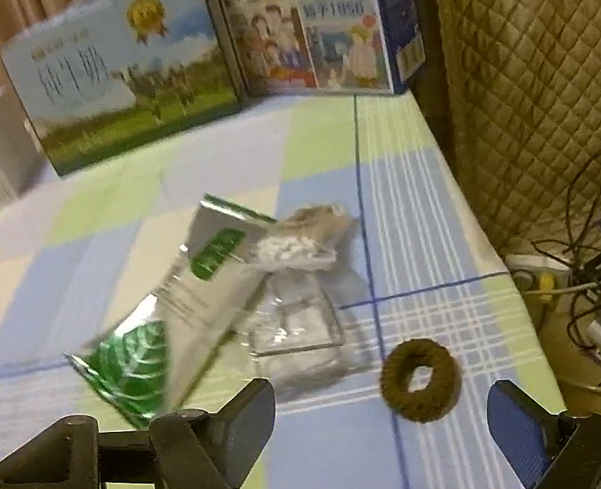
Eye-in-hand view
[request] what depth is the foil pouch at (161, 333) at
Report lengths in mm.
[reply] roughly 330 millimeters
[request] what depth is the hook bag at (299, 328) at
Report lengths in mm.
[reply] roughly 309 millimeters
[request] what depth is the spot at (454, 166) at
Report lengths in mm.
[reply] roughly 708 millimeters
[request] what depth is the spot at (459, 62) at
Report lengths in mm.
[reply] roughly 629 millimeters
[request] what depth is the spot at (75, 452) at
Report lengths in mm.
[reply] roughly 76 millimeters
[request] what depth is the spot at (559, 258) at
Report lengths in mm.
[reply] roughly 717 millimeters
